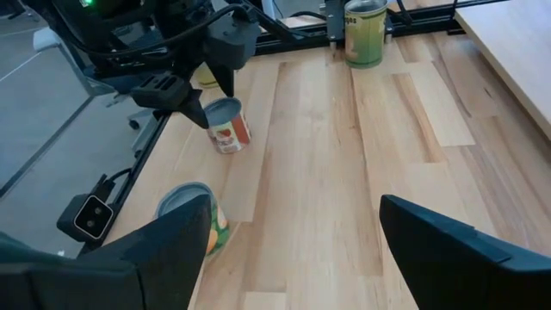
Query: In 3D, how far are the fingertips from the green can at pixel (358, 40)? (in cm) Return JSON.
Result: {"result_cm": 44.2}
